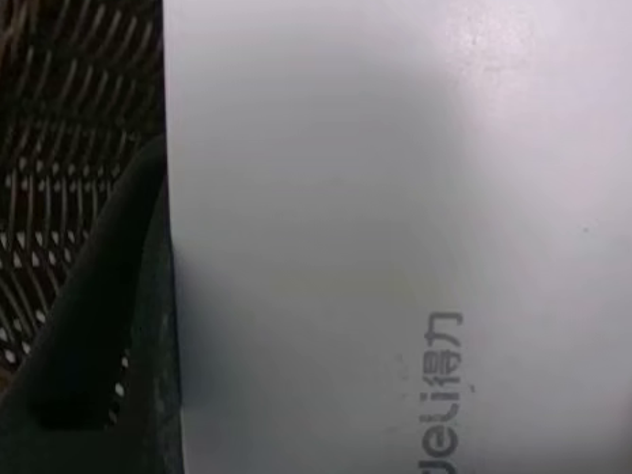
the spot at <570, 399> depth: 0.112 m
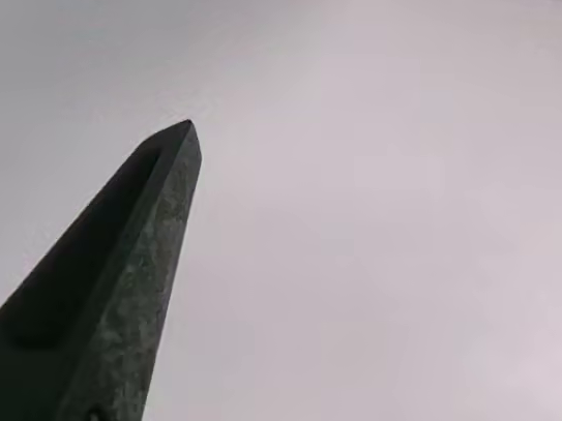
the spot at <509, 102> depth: 0.303 m
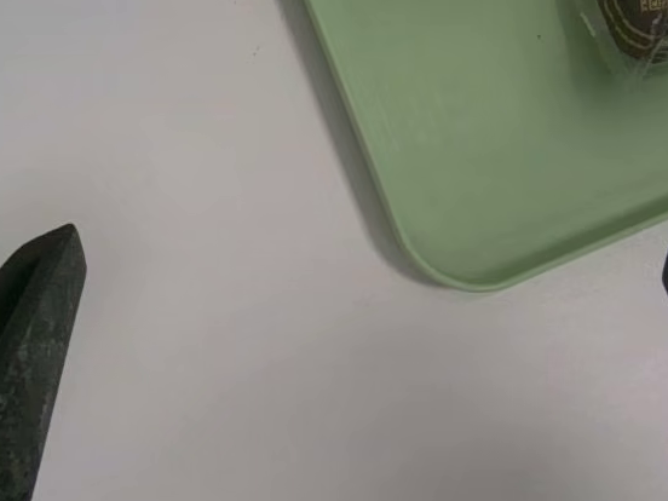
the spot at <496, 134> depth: 0.312 m
